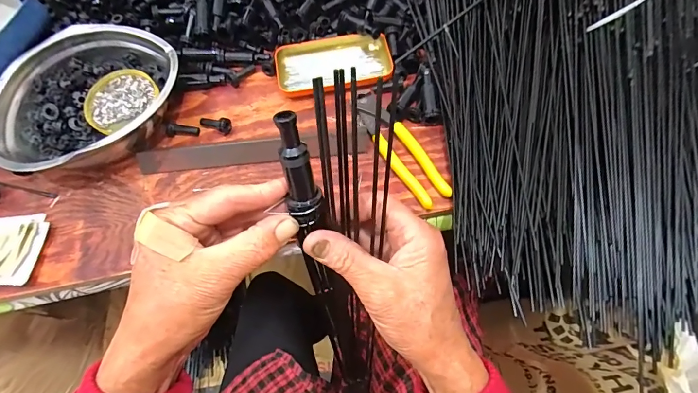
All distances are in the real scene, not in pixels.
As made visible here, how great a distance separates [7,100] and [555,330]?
0.752m

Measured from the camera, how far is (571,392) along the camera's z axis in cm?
65.7

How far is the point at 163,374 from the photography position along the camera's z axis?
0.240 metres

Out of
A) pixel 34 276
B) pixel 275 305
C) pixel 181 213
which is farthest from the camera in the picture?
pixel 275 305

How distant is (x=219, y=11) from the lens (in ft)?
1.715

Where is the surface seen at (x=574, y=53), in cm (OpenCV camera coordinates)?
(26.1, -16.5, 44.7)

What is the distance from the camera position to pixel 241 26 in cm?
50.2

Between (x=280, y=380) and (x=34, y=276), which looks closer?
(x=34, y=276)

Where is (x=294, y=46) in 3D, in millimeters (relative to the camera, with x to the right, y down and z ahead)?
(-70, -193, 498)

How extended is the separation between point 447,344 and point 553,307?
1.191 feet

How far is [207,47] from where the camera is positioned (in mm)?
521

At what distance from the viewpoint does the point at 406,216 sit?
0.830 feet

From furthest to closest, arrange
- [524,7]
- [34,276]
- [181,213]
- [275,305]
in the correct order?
1. [275,305]
2. [524,7]
3. [34,276]
4. [181,213]

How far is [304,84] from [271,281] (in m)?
0.293

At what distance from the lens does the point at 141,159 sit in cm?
45.3

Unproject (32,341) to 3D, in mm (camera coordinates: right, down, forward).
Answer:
(-687, 315, 839)

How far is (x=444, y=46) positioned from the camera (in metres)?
0.485

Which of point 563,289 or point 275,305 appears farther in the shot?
point 275,305

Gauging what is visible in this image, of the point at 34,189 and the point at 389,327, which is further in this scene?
the point at 34,189

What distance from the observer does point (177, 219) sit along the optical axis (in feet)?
0.758

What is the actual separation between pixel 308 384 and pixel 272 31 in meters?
0.476

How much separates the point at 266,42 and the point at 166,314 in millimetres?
408

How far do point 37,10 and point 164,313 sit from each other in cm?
50.7
